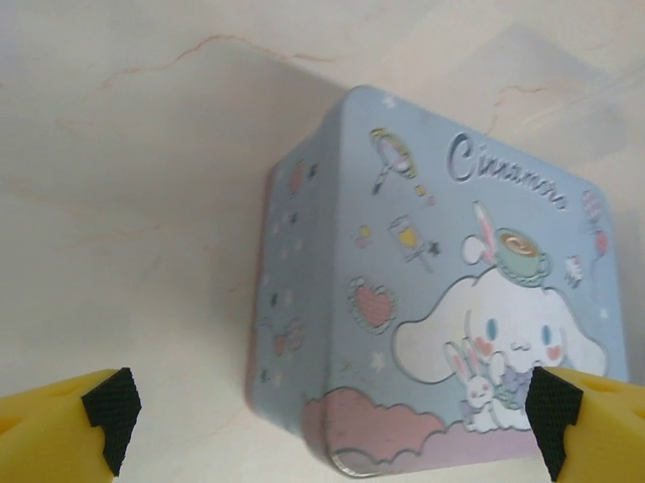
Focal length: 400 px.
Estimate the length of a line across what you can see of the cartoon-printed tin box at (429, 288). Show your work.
Physical size ≈ 18.2 cm
Edges: (260, 270), (620, 309)
Size in the image = √((620 − 260)² + (309 − 270)²) = 362 px
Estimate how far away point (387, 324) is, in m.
0.127
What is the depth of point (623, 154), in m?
0.411
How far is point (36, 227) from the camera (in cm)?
14.8
